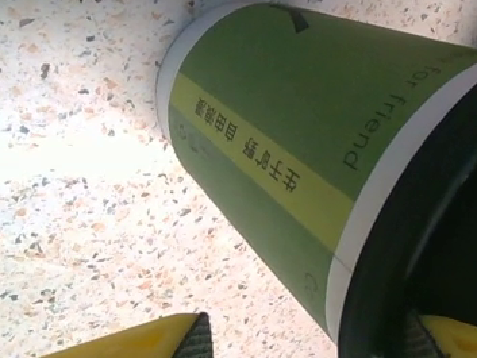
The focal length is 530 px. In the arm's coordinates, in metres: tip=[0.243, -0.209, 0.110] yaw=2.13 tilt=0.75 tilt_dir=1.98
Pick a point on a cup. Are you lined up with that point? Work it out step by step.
Cup: pixel (300, 147)
Spot straight below the gripper: (80, 125)
Gap right in the image ≈ 0.019 m
Gap up in the image ≈ 0.021 m, ignoring height (the point only appears below the landing spot because of the viewpoint)
Image right, in the arm's axes = (cos(yaw), sin(yaw)) = (cos(2.13), sin(2.13)) = (-0.531, 0.848)
Image up, in the arm's axes = (-sin(yaw), cos(yaw)) = (-0.848, -0.531)
Move = gap right × image right + gap up × image up = 0.019 × (-0.531, 0.848) + 0.021 × (-0.848, -0.531) = (-0.028, 0.005) m
Goal = tip + move = (0.243, -0.209) + (-0.028, 0.005) = (0.215, -0.204) m
Distance to move = √((-0.028)² + 0.005²) = 0.028 m
Lined up (within 0.02 m)? 0.028 ≥ 0.02, so no
